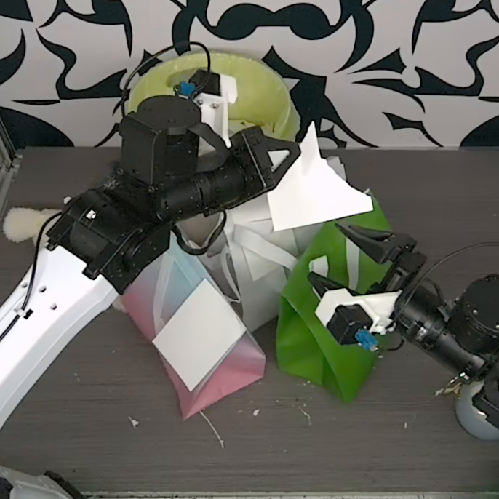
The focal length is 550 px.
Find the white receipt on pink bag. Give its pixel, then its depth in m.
(198, 335), 0.783 m
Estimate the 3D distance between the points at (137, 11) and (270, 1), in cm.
24.7
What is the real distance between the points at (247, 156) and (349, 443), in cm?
52.2
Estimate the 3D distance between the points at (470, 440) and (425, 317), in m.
0.397
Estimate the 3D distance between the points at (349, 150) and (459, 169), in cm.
25.5
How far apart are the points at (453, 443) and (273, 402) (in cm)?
27.9
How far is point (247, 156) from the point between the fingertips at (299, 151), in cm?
10.6
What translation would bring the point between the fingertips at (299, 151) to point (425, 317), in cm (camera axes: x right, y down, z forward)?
12.1, 17.8, -8.0
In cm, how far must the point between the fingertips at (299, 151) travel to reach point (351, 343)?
23.3
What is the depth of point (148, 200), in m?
0.489
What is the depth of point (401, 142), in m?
1.273
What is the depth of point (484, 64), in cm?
112.1
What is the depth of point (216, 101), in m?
0.594
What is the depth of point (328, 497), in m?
0.808
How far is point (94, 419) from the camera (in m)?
0.867
